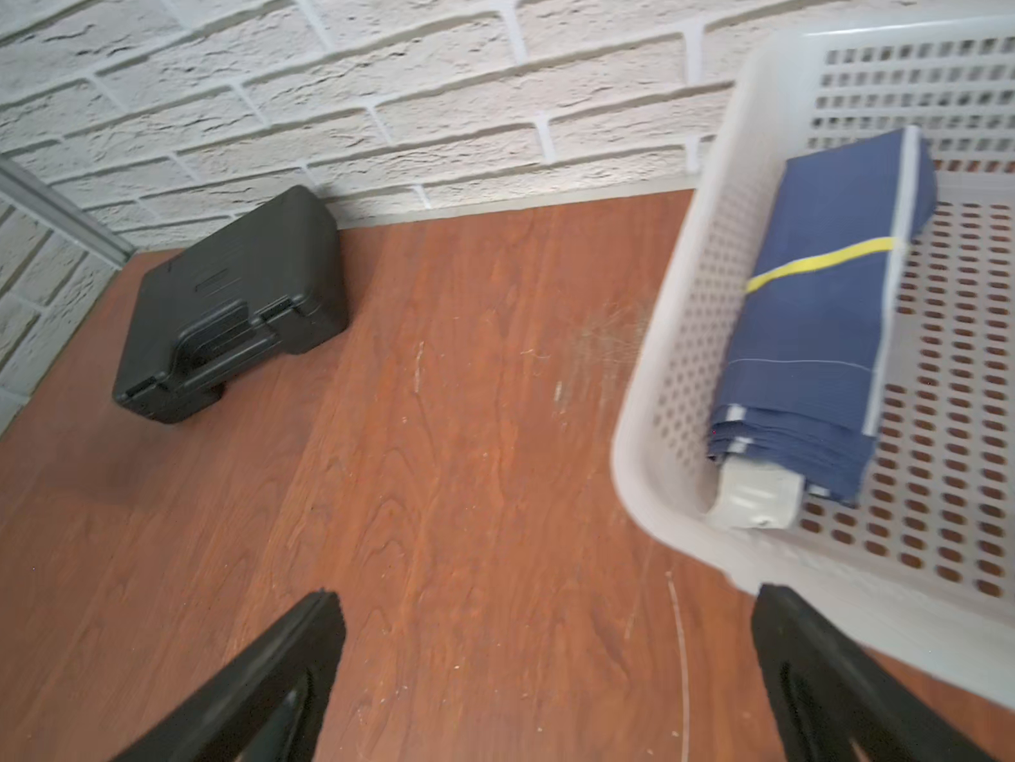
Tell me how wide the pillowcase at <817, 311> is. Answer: Approx. 3.6 inches.
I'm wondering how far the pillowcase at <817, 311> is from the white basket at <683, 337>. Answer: Approx. 3.4 inches.
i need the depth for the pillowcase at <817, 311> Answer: Approx. 10.0 inches.
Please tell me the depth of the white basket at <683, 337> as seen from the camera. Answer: Approx. 9.4 inches.
